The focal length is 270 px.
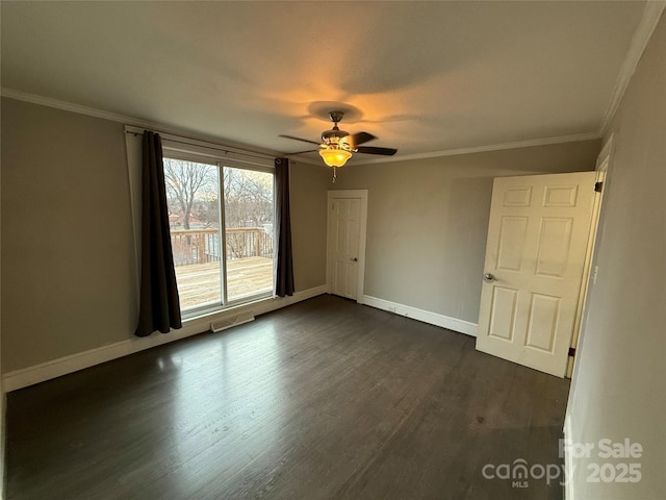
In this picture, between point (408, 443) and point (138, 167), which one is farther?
point (138, 167)

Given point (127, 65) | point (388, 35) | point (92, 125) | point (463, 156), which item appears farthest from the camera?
point (463, 156)

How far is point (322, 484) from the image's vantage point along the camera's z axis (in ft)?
5.22

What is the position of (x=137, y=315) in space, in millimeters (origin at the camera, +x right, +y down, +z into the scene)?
(-2101, 700, 2918)

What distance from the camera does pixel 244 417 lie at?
2.10 meters

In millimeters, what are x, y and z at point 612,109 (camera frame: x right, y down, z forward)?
(2080, -1042, 2018)

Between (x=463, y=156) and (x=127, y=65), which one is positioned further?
(x=463, y=156)

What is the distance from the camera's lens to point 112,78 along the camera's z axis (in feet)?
5.93

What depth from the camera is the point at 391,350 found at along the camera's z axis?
124 inches

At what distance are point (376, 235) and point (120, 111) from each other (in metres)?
3.47

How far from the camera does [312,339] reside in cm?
339

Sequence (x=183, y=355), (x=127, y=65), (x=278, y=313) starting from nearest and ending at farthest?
(x=127, y=65) < (x=183, y=355) < (x=278, y=313)

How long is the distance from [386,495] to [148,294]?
2.73 m

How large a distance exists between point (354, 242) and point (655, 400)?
4138 millimetres

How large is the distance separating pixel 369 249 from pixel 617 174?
3205 mm

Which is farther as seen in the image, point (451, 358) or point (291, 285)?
point (291, 285)

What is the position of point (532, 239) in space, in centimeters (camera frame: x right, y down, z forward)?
(207, -11, 281)

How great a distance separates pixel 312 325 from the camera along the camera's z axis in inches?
149

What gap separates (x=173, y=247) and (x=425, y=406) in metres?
3.10

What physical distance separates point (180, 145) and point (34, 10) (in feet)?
6.22

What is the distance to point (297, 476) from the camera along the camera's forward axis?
164cm

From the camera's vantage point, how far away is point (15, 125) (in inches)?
83.4

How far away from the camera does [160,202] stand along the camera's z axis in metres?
2.83
